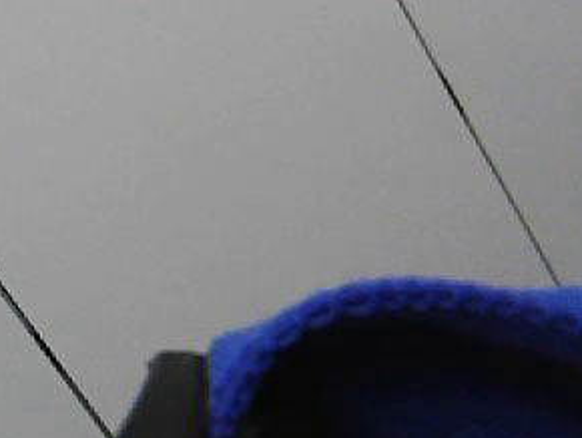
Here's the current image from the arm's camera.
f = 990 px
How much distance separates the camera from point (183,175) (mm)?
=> roughly 805 millimeters
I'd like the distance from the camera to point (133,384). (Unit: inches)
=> roughly 32.4 inches
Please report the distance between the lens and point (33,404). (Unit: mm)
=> roughly 795 millimeters
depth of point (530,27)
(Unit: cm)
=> roughly 88.7 centimeters
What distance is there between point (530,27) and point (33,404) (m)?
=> roughly 0.534 meters
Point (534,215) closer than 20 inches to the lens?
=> no
